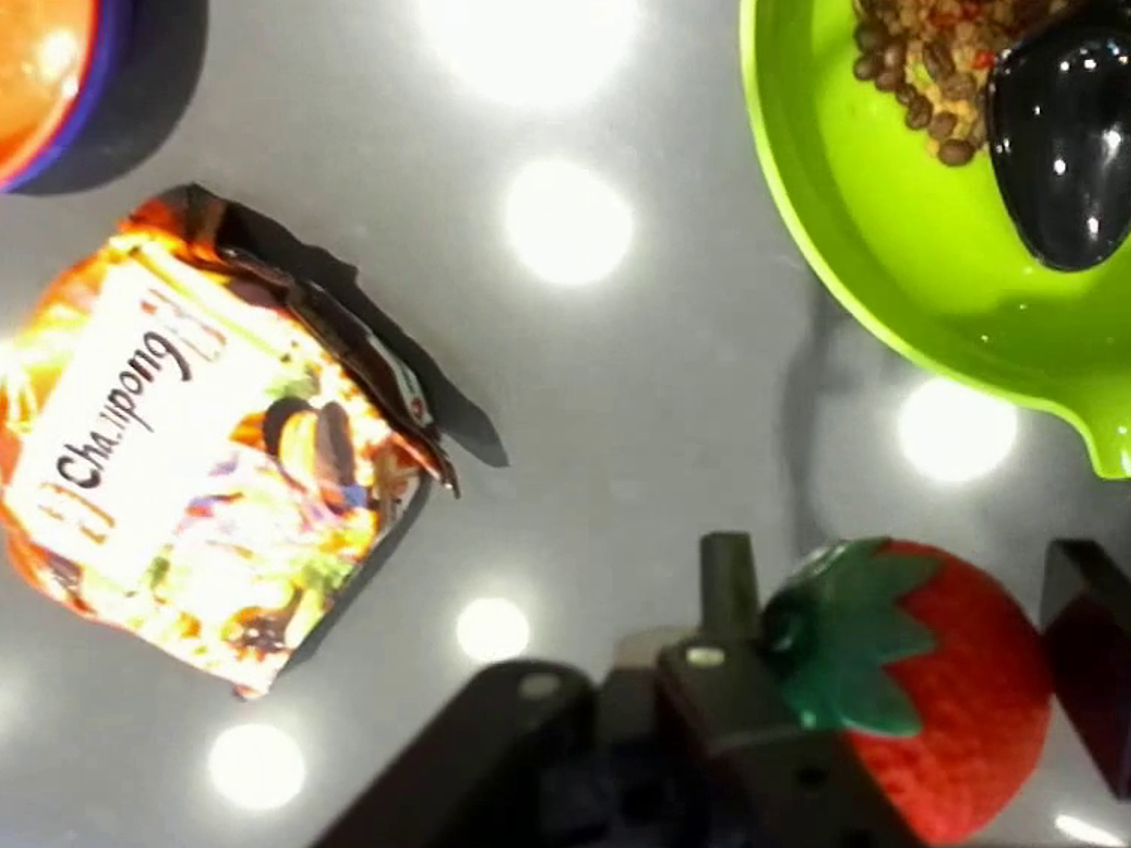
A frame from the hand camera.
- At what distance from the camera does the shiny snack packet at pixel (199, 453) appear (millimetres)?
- 353 mm.
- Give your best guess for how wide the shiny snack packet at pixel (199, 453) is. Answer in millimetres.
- 128 mm.
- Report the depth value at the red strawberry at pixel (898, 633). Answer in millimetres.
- 147 mm.
